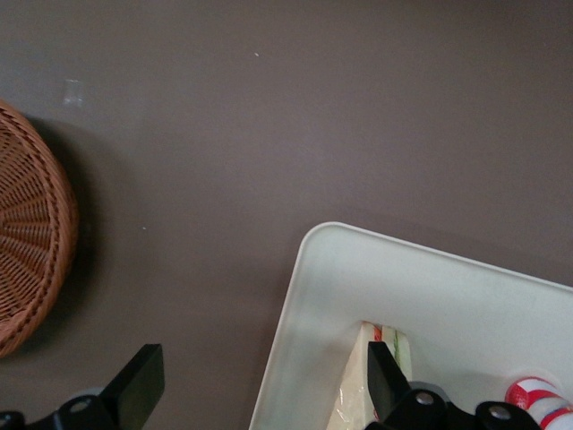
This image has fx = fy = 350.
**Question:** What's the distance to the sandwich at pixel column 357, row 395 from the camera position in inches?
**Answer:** 13 inches.

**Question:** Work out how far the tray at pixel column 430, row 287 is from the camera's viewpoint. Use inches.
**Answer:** 13 inches.

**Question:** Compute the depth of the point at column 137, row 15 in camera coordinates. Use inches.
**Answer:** 15 inches.

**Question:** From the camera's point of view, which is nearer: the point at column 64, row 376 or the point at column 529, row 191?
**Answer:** The point at column 529, row 191.

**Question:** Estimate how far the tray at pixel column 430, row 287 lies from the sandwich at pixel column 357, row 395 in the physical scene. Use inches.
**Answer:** 5 inches.

